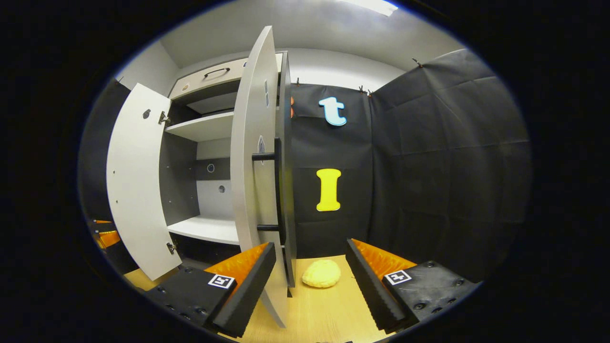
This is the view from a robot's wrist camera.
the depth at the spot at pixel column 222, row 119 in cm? 44.0 cm.
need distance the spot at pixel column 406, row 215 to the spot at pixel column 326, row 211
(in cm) 50.9 cm.
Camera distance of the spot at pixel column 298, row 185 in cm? 95.4 cm.
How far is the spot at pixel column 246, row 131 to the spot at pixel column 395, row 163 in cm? 88.2 cm.
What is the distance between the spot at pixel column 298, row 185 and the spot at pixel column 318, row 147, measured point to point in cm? 30.4 cm.
